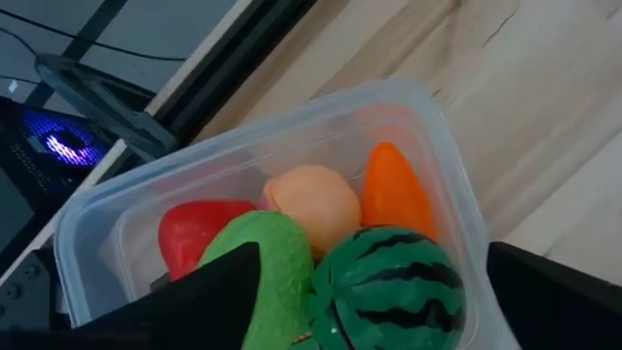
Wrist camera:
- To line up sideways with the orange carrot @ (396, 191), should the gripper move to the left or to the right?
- right
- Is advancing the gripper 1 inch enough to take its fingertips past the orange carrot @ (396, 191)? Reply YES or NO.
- NO
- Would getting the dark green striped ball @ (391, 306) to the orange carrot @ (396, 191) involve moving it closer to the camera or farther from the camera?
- farther
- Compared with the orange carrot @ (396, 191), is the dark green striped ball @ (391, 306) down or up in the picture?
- down
